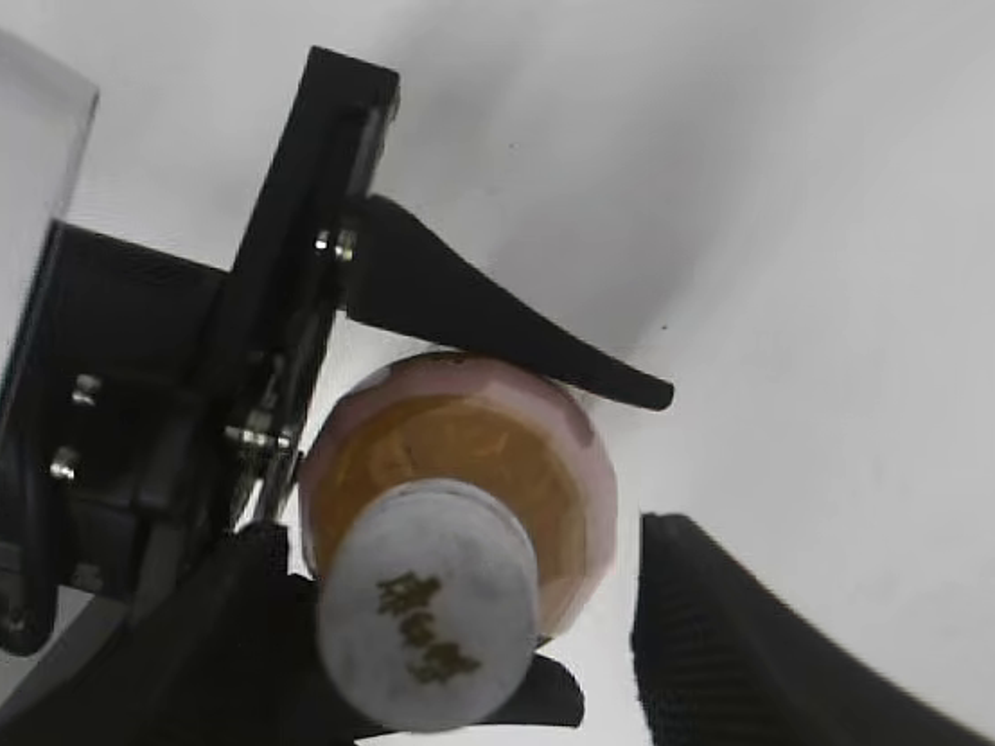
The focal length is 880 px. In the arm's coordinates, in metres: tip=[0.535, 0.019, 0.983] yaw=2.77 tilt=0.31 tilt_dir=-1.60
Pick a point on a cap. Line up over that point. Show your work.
Cap: pixel (428, 612)
Spot straight below the gripper: (464, 583)
Offset right in the image ≈ -0.003 m
Offset up in the image ≈ 0.001 m
Image right, in the arm's axes = (cos(yaw), sin(yaw)) = (cos(2.77), sin(2.77)) = (-0.932, 0.363)
Image up, in the arm's axes = (-sin(yaw), cos(yaw)) = (-0.363, -0.932)
Move = offset right · image right + offset up · image up = -0.003 · (-0.932, 0.363) + 0.001 · (-0.363, -0.932) = (0.002, -0.002) m
New position = tip + move = (0.535, 0.019) + (0.002, -0.002) = (0.537, 0.017) m
Length of the move = √(0.002² + (-0.002)²) = 0.003 m
Lined up before the move (within 0.02 m)? 0.003 < 0.02, so yes
